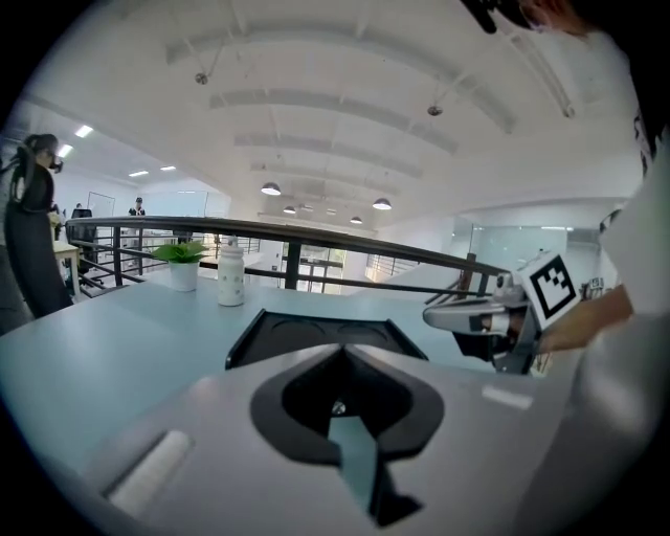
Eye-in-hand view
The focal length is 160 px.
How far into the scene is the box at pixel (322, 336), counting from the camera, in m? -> Depth: 0.231 m.
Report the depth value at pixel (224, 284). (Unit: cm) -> It's roughly 37.9 cm from the lens.
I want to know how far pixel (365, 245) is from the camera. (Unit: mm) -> I'd say 764 mm.
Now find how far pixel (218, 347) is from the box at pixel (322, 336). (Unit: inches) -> Estimated: 8.0 in.
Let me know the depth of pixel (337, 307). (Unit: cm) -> I'd estimate 54.7 cm.
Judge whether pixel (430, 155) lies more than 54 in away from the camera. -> Yes
